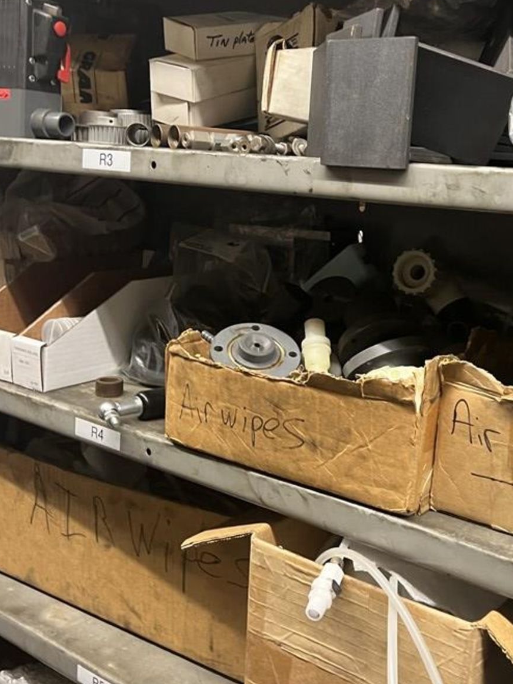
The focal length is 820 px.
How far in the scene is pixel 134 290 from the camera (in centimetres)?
127

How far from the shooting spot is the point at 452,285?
109cm

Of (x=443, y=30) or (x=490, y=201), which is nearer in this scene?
(x=490, y=201)

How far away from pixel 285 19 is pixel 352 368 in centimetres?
55

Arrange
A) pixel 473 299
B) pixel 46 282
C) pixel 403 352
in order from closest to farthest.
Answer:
pixel 403 352, pixel 473 299, pixel 46 282

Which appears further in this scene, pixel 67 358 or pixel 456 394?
pixel 67 358

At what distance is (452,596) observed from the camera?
0.90m

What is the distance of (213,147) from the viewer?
967 millimetres

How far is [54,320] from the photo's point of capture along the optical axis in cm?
124

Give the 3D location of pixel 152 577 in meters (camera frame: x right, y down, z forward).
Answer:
(-0.15, 0.33, 1.20)

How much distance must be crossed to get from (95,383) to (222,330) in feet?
0.97

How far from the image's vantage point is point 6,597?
4.48ft

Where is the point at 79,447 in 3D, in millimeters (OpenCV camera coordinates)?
(-310, 184, 1486)

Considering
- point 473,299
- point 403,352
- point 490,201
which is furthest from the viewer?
point 473,299

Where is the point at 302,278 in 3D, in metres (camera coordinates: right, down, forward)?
(0.07, -0.10, 1.25)

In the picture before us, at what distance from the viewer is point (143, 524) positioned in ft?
3.89

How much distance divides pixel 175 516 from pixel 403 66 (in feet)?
2.26

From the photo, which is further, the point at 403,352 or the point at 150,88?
the point at 150,88

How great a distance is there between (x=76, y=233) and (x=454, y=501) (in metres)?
0.86

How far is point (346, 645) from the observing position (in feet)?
2.84

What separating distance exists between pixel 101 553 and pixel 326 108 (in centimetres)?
77

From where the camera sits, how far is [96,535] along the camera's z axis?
125 cm

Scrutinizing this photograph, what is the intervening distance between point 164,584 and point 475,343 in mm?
572
